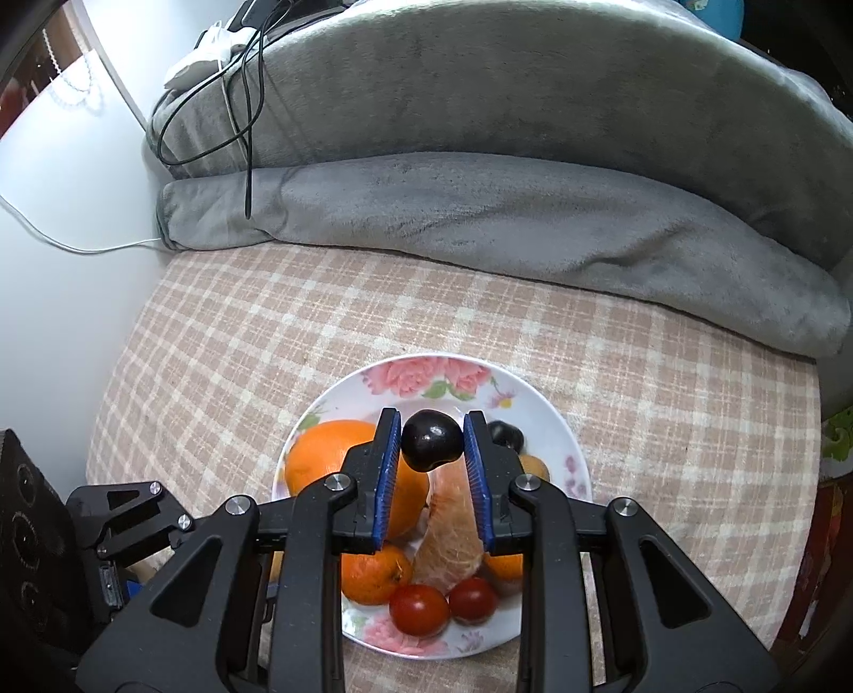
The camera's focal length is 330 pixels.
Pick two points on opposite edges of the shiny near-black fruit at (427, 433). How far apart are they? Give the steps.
Real size ≈ 2.2 cm
Endpoints: (418, 411), (441, 465)
Size in pixels = √((441 − 418)² + (465 − 411)²) = 59 px
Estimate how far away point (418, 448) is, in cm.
11.1
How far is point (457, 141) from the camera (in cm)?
22.1
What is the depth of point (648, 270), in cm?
19.7
